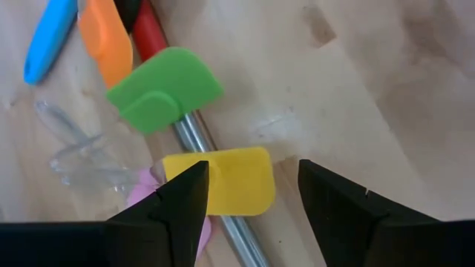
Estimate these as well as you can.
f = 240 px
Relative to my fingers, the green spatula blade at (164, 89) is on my left.
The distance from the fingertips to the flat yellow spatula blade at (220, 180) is 0.02 m.
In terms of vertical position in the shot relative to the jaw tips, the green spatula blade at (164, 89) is further up.
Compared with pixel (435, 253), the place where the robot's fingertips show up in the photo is higher.
